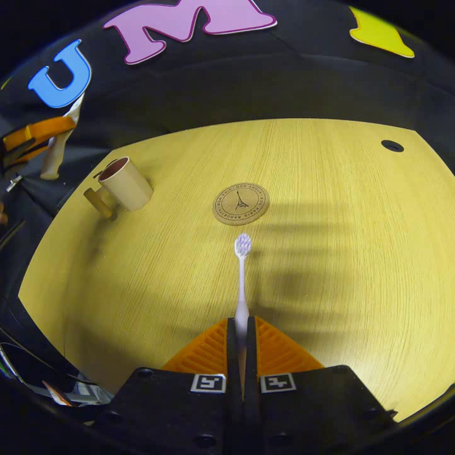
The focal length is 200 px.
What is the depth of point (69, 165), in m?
0.63
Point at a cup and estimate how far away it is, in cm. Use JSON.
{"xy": [121, 181], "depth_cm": 32.6}
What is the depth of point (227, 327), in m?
0.12
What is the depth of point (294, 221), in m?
0.28
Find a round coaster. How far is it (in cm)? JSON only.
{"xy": [241, 201], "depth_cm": 32.5}
